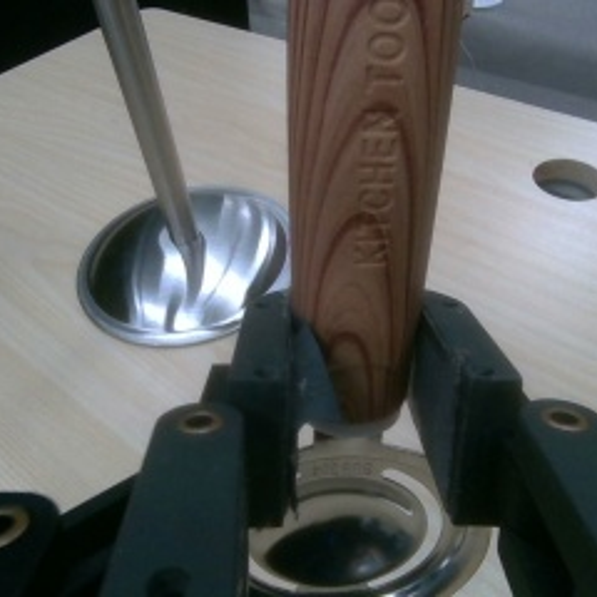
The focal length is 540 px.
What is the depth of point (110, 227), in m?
0.377
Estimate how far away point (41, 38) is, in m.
1.056
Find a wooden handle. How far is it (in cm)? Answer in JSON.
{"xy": [371, 46], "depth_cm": 7.3}
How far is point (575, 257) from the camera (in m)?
0.335
